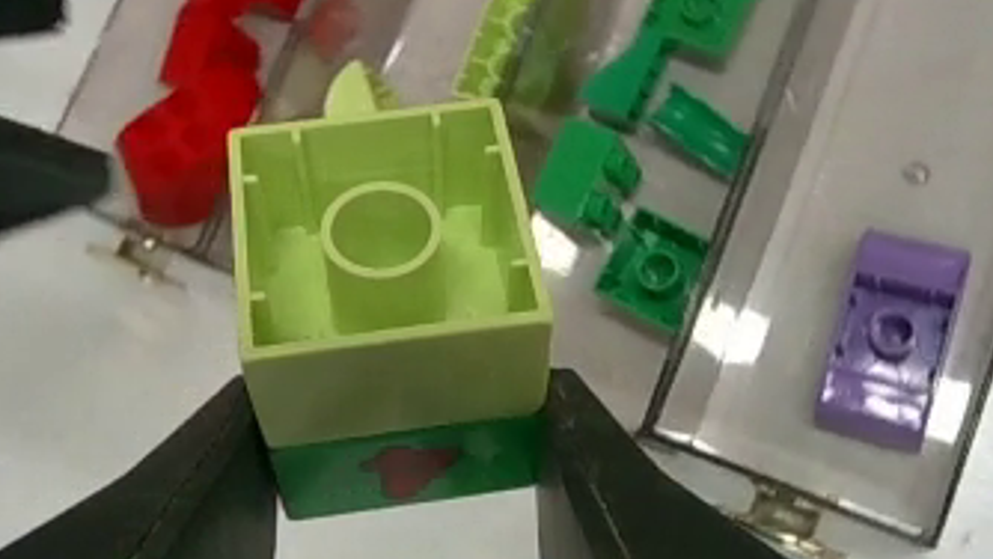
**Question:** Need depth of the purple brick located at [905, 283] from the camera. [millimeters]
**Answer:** 344

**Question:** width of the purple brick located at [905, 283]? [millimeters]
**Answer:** 30

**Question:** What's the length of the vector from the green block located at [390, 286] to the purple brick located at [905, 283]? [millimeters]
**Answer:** 253

